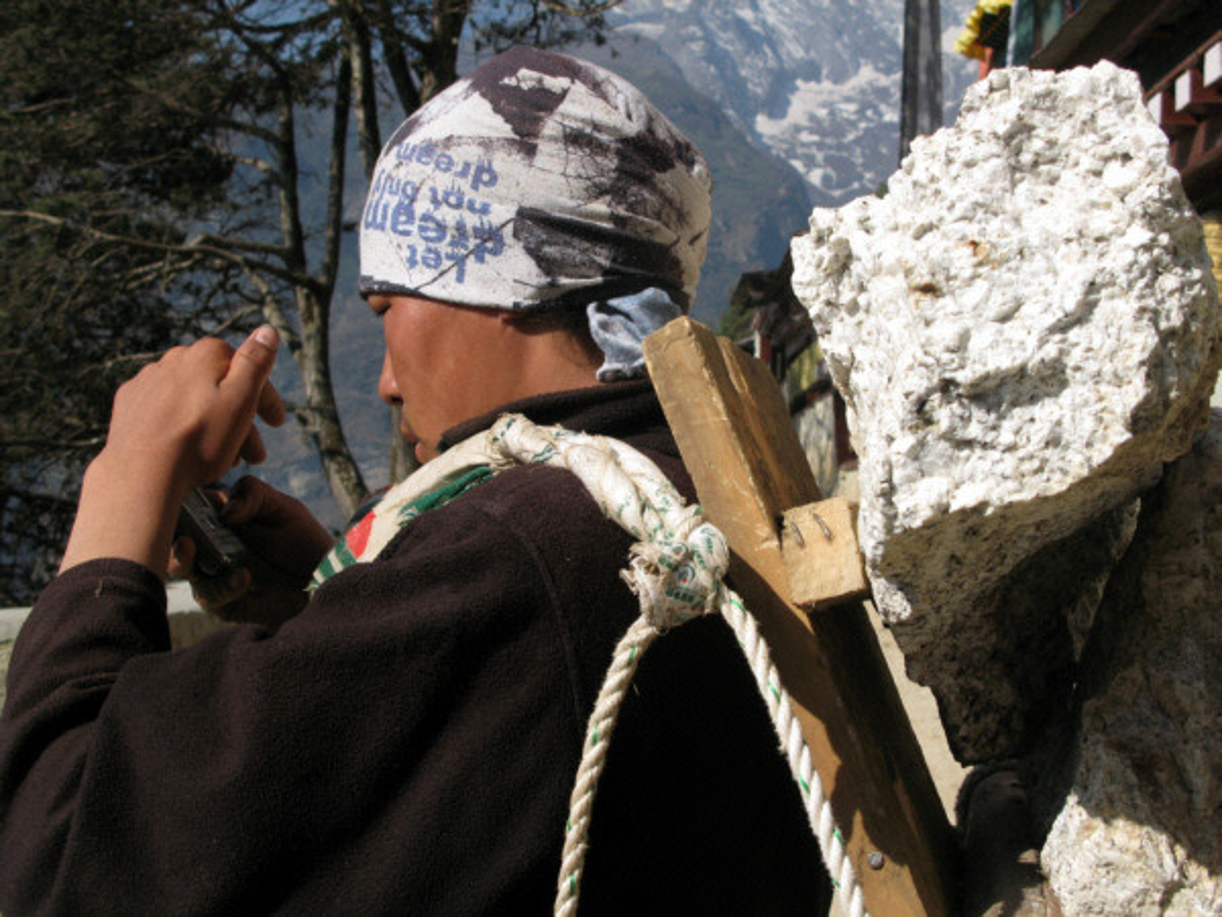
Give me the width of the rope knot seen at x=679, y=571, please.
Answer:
6.2 cm
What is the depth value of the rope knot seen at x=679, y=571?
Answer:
78.8 cm
